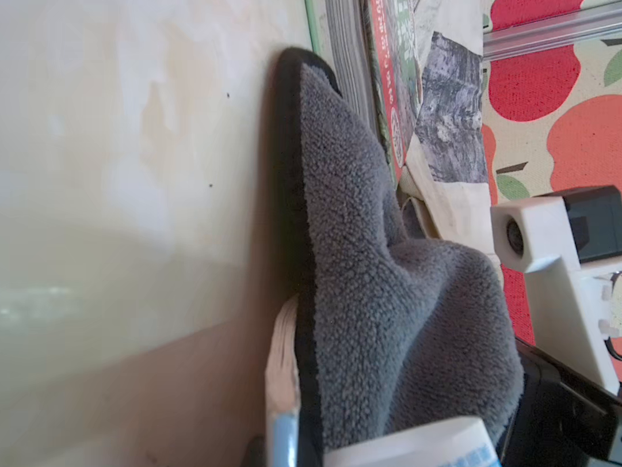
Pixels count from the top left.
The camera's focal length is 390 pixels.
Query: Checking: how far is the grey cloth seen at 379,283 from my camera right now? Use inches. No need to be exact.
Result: Approximately 5 inches.
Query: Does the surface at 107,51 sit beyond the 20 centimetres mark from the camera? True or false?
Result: False.
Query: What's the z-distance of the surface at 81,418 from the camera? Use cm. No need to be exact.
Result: Approximately 7 centimetres.
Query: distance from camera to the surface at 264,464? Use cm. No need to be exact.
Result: Approximately 8 centimetres.
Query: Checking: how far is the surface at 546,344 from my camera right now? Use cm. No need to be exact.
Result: Approximately 19 centimetres.
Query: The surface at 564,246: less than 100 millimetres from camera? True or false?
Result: False.
